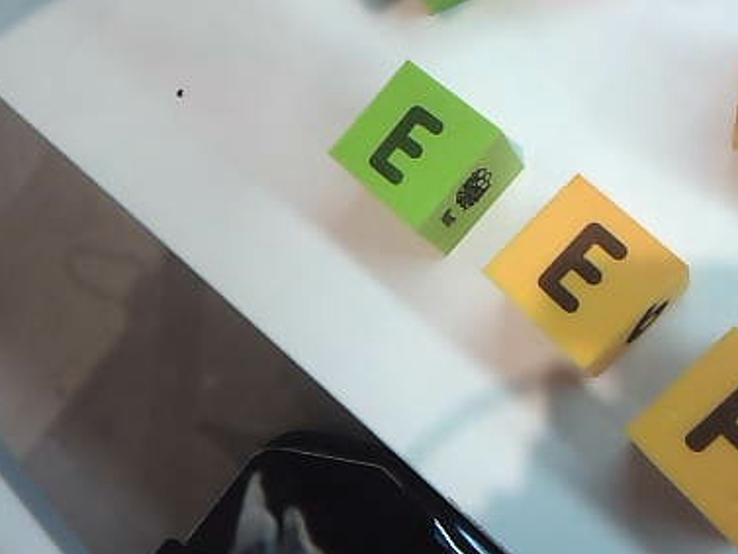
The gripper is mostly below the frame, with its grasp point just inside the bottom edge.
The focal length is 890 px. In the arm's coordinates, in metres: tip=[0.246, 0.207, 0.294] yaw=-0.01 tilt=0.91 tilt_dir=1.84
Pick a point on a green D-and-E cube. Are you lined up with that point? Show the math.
Green D-and-E cube: pixel (419, 147)
Going straight down, the gripper lands at: (582, 510)
Offset right in the image ≈ -0.047 m
Offset up in the image ≈ 0.131 m
Image right, in the arm's axes = (cos(yaw), sin(yaw)) = (cos(-0.01), sin(-0.01)) = (1.000, -0.010)
Image up, in the arm's axes = (-sin(yaw), cos(yaw)) = (0.010, 1.000)
Move = offset right × image right + offset up × image up = -0.047 × (1.000, -0.010) + 0.131 × (0.010, 1.000) = (-0.046, 0.131) m
Target = tip + move = (0.246, 0.207) + (-0.046, 0.131) = (0.200, 0.338) m
Distance to move = √((-0.046)² + 0.131²) = 0.139 m
Lined up (within 0.02 m)? 0.139 ≥ 0.02, so no
